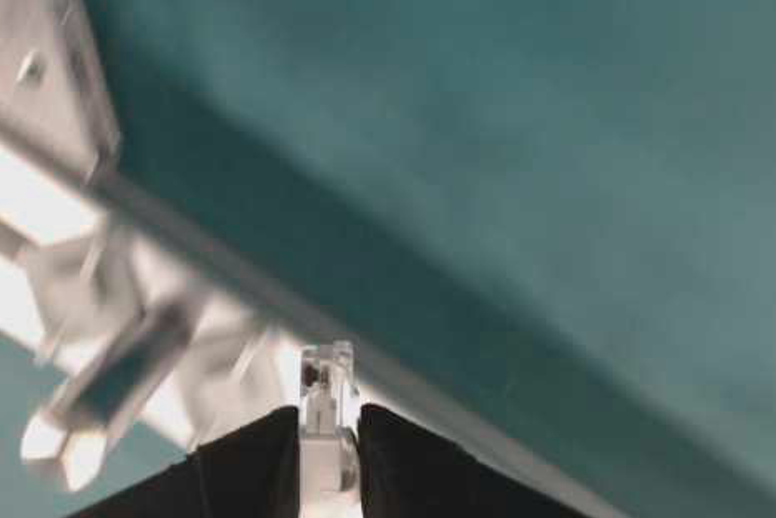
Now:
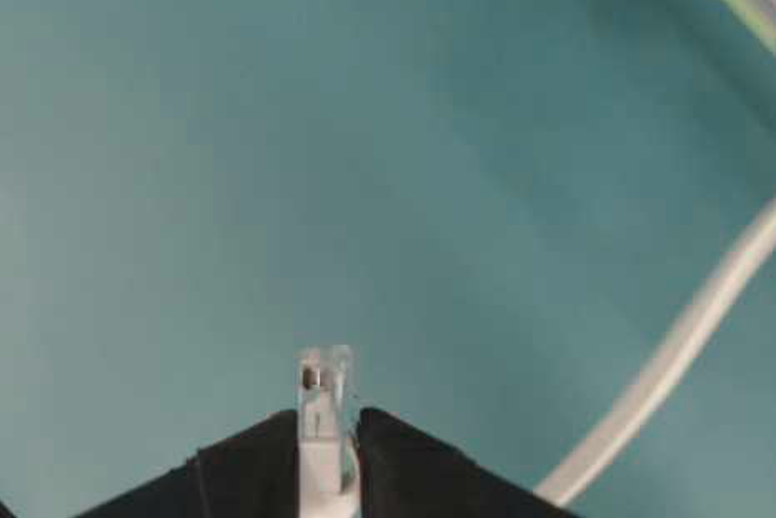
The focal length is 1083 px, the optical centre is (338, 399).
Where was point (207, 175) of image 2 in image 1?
out of view
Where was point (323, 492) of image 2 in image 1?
moved
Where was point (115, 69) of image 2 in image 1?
out of view
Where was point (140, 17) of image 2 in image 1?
out of view
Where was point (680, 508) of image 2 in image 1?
out of view
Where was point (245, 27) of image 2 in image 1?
out of view
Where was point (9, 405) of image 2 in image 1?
out of view
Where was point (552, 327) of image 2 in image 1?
out of view
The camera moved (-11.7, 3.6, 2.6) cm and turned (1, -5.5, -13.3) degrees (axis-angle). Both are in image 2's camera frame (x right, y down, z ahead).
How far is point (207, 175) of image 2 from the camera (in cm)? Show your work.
Match in image 1: out of view, so can't triangulate
Depth ≈ 24.6 cm
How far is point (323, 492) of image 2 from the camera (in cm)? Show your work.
Match in image 1: it moved, so can't triangulate
Depth ≈ 15.8 cm
